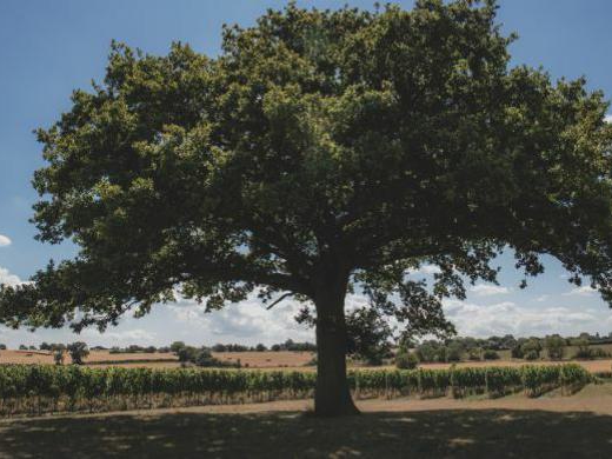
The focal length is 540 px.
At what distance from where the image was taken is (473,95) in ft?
67.1

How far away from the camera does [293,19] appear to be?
2420cm

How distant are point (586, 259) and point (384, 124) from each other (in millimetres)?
9964

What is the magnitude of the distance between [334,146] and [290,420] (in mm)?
13662

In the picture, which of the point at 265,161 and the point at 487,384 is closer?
the point at 265,161

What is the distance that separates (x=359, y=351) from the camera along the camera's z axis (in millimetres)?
25745

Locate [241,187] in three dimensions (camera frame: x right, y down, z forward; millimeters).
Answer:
(-2185, -1425, 18473)

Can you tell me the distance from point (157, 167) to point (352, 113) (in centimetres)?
696

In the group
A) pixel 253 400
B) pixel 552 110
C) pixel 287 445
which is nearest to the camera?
pixel 287 445

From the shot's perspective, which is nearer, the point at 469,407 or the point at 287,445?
the point at 287,445

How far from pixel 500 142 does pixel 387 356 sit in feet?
44.2

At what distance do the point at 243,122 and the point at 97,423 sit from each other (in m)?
16.3

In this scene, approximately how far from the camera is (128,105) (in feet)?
70.7

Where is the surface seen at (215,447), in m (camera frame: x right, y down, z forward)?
(-2.87, 6.97, 17.32)

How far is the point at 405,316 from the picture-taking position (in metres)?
28.8

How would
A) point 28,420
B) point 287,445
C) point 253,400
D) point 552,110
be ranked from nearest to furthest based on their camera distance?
point 287,445
point 552,110
point 28,420
point 253,400

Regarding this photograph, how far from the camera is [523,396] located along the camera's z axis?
58.1 meters

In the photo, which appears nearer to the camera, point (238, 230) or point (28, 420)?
point (238, 230)

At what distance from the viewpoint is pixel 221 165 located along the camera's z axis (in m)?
18.1

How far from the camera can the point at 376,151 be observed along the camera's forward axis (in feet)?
57.9

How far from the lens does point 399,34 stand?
2009 cm

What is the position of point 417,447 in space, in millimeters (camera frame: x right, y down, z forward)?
(3372, 6618, 16431)

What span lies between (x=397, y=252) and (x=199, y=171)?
37.6 ft
